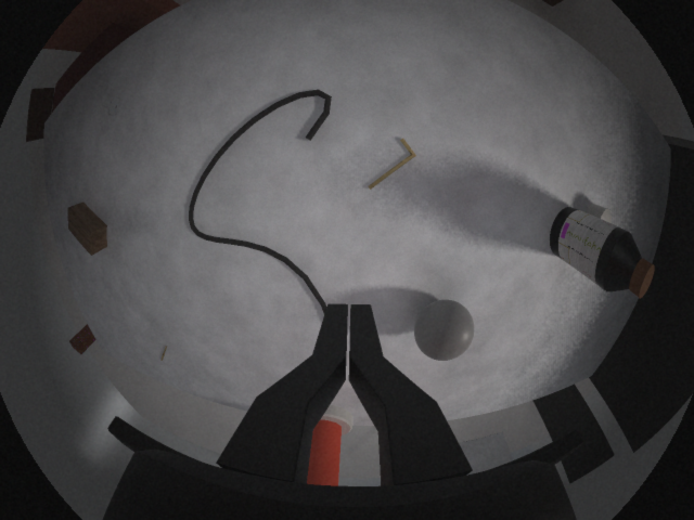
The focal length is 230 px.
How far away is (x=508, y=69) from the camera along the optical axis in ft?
0.384

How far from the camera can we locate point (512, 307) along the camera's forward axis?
214 millimetres

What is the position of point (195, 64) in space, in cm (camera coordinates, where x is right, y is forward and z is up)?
(-13.9, 12.4, 18.0)

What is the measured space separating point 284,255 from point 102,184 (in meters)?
0.285

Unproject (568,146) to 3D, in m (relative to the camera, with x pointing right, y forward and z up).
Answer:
(0.226, 0.136, 0.116)

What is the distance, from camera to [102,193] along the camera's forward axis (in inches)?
6.81

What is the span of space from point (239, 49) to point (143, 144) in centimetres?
13.9

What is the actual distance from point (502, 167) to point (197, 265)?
30.8 cm

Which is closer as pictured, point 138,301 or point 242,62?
point 242,62

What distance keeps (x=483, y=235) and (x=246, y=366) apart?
318 mm

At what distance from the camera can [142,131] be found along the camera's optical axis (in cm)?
14.7

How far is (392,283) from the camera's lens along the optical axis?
0.206 meters

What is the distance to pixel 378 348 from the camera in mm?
67

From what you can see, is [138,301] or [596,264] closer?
[596,264]

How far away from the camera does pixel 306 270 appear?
20.4cm

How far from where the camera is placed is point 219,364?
273 millimetres

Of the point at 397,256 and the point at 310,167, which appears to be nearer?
the point at 310,167

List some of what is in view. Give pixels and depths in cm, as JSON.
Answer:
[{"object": "block", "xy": [93, 228], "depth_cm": 17.1}, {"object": "cylinder", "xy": [600, 212], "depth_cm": 13.9}, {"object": "bottle", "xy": [593, 254], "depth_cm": 11.6}, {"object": "ball", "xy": [444, 329], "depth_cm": 16.7}, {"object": "hex key", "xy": [397, 166], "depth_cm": 16.2}]
